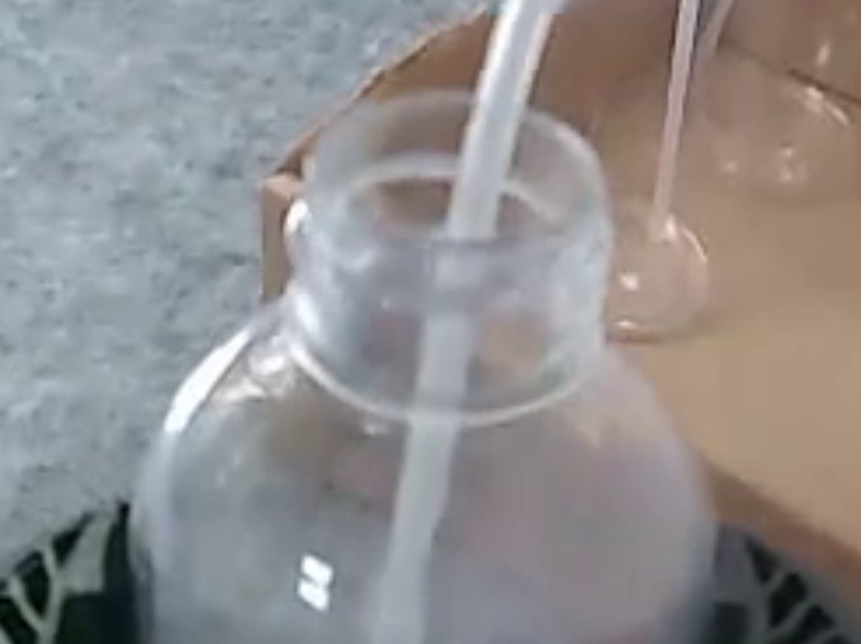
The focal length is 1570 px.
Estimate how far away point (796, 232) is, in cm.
32.6
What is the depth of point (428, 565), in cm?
10.6
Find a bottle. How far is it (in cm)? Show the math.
Location: (533, 561)
Opposite edges: (141, 586), (705, 586)
Size in pixels = 705 − 141 = 564 px
Real size ≈ 4.1 cm
Distance from the camera = focal length × real size ÷ size in pixels = 1570 × 4.1 ÷ 564 = 11.4 cm
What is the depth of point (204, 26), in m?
0.363
